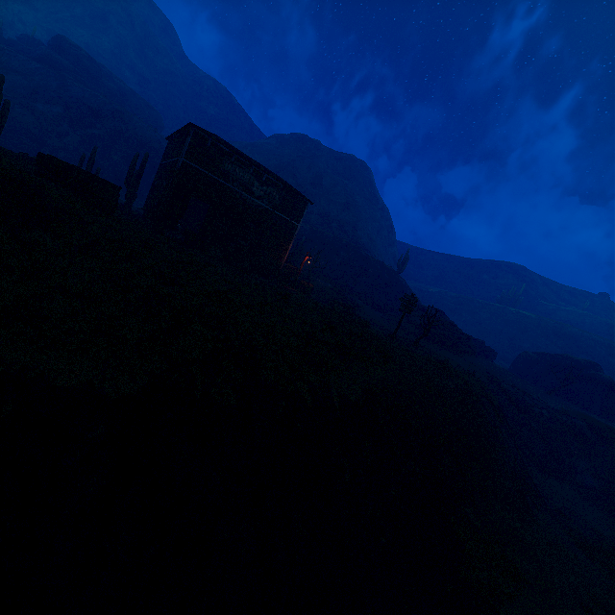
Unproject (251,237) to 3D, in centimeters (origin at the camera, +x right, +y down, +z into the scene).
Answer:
(-435, -539, 2378)

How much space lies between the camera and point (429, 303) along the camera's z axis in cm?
7250

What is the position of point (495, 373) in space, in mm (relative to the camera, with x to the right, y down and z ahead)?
(18500, 6482, 30281)

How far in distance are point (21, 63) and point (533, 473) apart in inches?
2763

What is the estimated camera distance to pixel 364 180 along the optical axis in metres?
68.8

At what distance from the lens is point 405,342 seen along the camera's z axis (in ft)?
76.4

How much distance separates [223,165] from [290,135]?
5587 cm

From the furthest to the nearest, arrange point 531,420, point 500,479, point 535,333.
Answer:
point 535,333 → point 531,420 → point 500,479

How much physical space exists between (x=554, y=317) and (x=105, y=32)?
126 metres

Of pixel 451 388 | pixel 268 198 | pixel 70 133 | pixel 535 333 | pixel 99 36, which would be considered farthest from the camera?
pixel 99 36

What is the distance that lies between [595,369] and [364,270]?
2960cm

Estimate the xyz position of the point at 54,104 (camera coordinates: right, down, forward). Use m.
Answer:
(-31.78, -25.51, 38.59)

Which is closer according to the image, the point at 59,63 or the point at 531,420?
the point at 531,420

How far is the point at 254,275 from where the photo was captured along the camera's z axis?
21.4m

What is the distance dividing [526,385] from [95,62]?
75225mm

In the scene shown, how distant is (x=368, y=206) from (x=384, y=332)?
148 feet

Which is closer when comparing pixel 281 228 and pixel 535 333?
pixel 281 228

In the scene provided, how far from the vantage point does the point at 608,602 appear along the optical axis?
458 inches

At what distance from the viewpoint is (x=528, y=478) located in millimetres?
17656

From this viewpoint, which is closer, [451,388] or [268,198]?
[451,388]

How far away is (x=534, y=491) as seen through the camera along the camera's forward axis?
17.0 meters

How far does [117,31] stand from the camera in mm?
75625

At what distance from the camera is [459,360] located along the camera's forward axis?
2869 cm
